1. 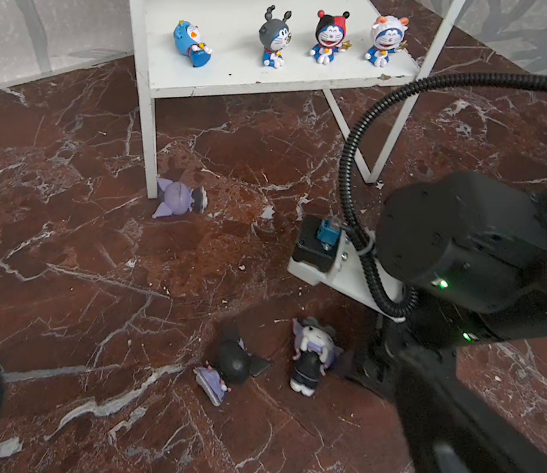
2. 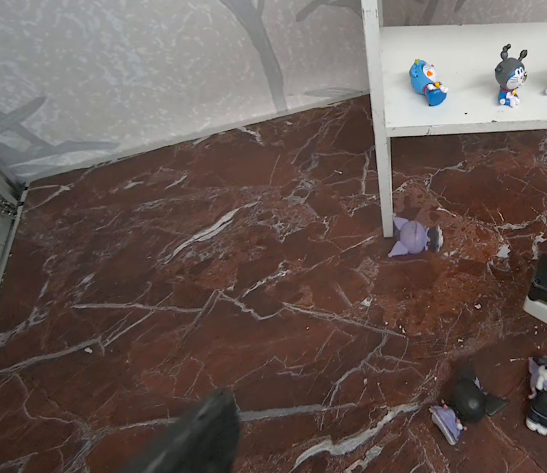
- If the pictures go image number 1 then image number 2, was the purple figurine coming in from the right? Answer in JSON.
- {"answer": "no"}
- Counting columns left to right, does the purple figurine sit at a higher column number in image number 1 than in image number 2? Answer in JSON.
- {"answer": "no"}
